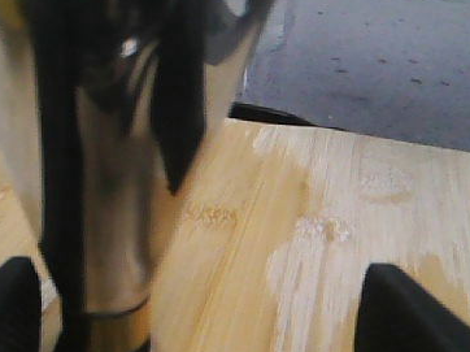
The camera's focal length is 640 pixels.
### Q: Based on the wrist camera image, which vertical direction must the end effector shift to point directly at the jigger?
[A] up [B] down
A

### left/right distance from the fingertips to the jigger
1.0 cm to the left

